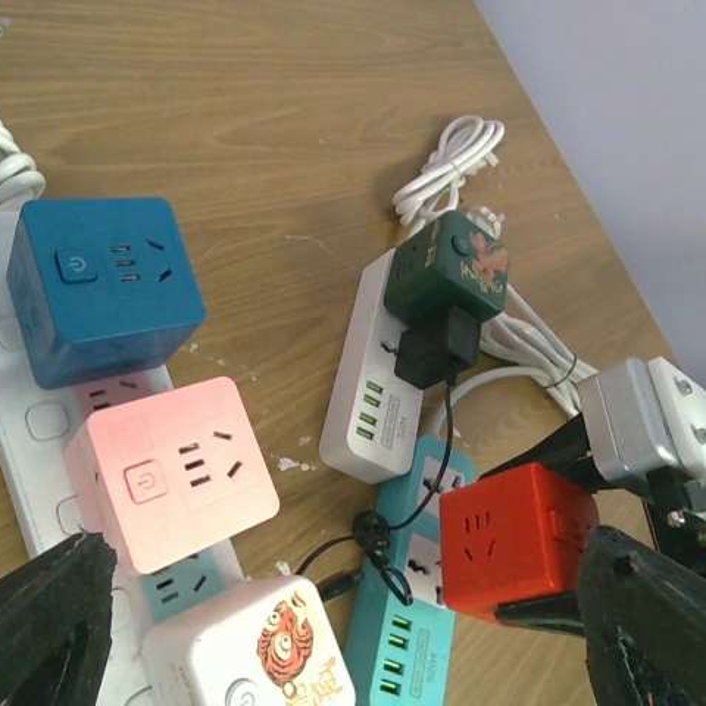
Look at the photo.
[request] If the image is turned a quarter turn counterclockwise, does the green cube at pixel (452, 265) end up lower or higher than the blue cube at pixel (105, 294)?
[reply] Higher
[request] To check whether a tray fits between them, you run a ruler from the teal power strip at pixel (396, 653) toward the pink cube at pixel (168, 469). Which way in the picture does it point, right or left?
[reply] Left
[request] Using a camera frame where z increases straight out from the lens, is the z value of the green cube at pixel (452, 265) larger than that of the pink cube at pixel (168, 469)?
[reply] Yes
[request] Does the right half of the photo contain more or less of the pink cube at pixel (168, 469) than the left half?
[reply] Less
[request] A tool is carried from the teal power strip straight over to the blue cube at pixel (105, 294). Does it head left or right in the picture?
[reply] Left
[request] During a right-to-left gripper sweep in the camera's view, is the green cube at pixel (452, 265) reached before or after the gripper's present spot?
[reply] Before
